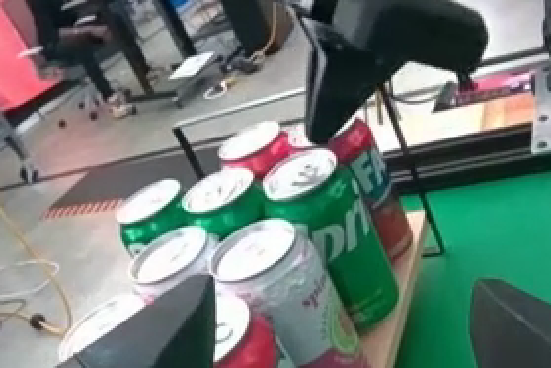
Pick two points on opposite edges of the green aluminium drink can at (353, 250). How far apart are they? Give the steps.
True size ≈ 12.5 cm
Opposite edges: (282, 161), (395, 303)
Apparent size = √((395 − 282)² + (303 − 161)²) = 181 px
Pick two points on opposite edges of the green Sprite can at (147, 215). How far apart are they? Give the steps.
True size ≈ 5.3 cm
Opposite edges: (121, 232), (181, 195)
Apparent size = √((181 − 121)² + (232 − 195)²) = 70 px
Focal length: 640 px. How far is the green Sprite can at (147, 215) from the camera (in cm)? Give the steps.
Depth = focal length × true size / apparent size = 640 × 5.3 / 70 = 48.5 cm
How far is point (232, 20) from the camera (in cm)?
440.4
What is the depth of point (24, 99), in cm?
521.1
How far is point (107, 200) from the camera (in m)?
3.39
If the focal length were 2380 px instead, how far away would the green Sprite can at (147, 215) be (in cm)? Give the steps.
Depth = focal length × true size / apparent size = 2380 × 5.3 / 70 = 180.2 cm
